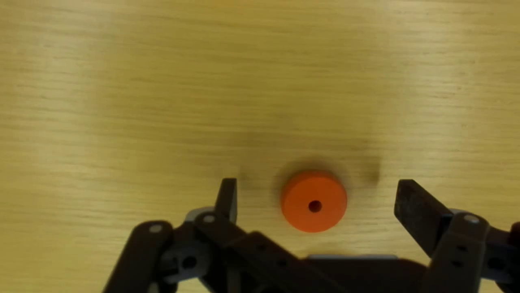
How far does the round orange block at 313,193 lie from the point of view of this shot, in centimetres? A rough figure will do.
16 cm.
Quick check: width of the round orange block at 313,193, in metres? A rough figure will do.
0.04 m.
